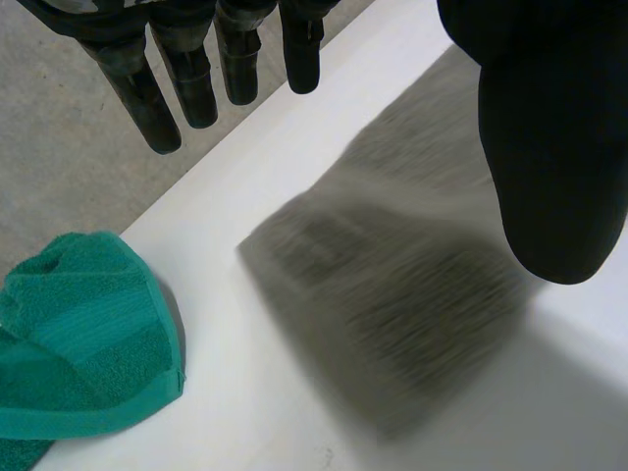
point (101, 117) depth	0.567 meters.
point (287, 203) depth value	0.321 meters.
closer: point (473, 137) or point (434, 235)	Point (434, 235).
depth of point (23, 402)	0.262 meters.
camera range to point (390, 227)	0.223 meters.
